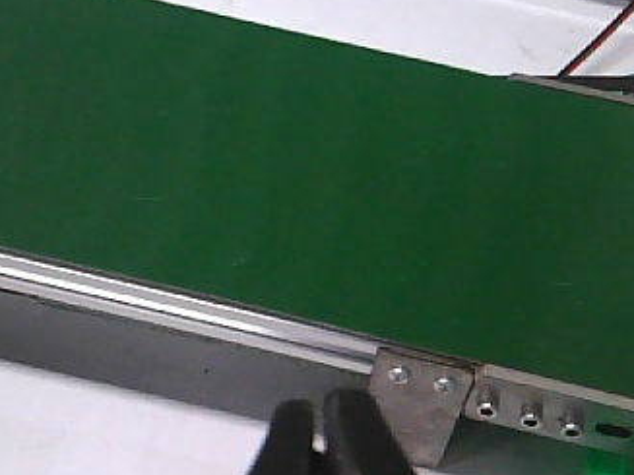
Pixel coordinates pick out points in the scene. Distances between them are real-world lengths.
Straight-line distance, pixel x=202, y=187 to pixel x=503, y=130: 126 millimeters.
Straight-line distance, pixel x=4, y=468 to pixel x=159, y=380: 62 millimeters.
Straight-line distance, pixel x=12, y=117 to pixel x=427, y=338: 174 millimeters.
Seen from the camera, of pixel x=427, y=338 and pixel x=503, y=130 the further one is pixel x=503, y=130.
